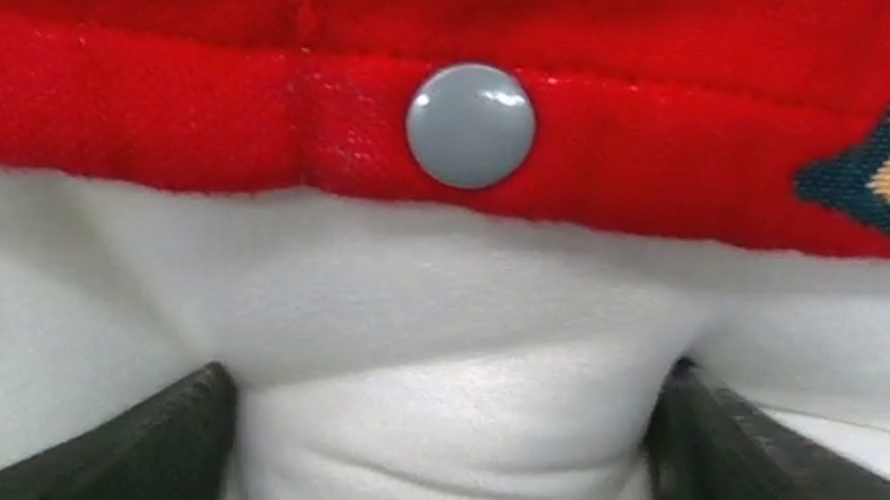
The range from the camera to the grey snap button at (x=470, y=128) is 10 centimeters.
